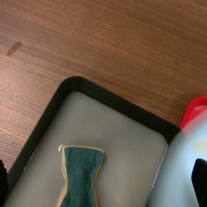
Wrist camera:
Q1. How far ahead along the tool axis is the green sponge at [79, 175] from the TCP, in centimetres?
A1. ~9.6 cm

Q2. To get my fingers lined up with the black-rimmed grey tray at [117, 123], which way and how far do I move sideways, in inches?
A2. 1.0 in to the right

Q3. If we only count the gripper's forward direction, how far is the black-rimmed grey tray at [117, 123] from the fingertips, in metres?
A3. ~0.169 m

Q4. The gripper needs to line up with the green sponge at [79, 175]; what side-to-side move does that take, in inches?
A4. 1.0 in to the left

